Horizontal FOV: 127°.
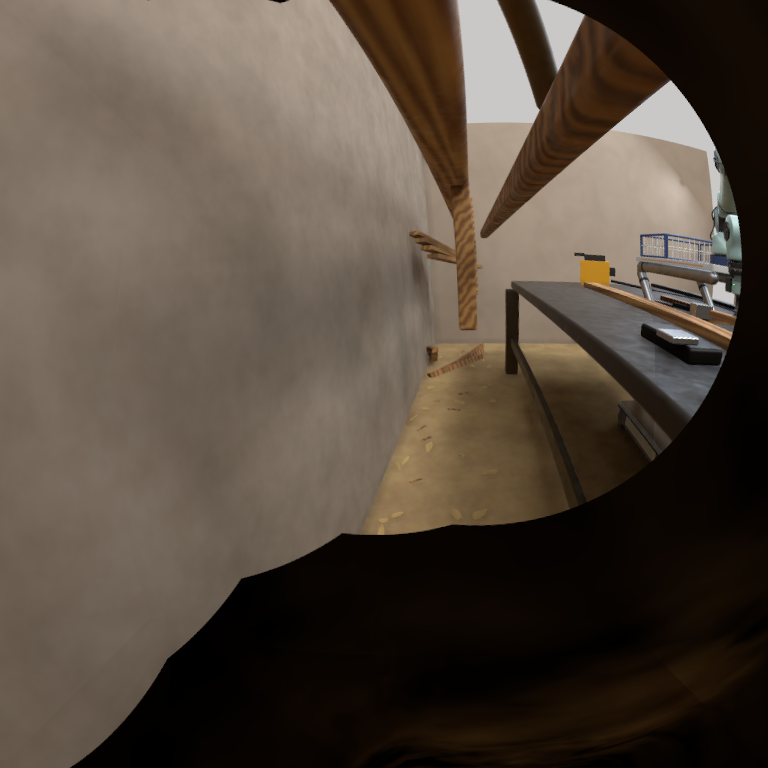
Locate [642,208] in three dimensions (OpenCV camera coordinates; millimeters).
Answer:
(2744, -1863, 2611)

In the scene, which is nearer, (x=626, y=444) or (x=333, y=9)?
(x=333, y=9)

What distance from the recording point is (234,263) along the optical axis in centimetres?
54.5

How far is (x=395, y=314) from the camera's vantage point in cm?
179.0

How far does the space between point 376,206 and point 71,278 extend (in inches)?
54.65

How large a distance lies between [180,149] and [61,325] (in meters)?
0.320

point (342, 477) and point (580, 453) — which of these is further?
point (580, 453)

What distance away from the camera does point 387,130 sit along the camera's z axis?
5.314 feet

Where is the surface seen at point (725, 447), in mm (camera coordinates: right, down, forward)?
(19, 4, 12)

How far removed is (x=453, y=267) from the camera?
3400 millimetres

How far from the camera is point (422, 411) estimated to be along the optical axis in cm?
218.2

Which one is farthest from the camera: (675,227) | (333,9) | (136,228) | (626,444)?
(675,227)

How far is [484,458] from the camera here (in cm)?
161.5

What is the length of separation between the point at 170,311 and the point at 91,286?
0.135 metres

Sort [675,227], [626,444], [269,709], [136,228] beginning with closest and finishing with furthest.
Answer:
[269,709]
[136,228]
[626,444]
[675,227]

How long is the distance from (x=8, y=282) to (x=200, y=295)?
1.000ft

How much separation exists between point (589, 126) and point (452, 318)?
11.322ft

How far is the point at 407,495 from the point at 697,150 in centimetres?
470.3

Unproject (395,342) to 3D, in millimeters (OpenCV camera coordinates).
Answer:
(60, -216, 1790)

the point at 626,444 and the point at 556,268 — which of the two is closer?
the point at 626,444

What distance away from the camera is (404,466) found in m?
1.627

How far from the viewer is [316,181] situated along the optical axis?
2.736 ft

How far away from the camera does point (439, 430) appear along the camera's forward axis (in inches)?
75.91
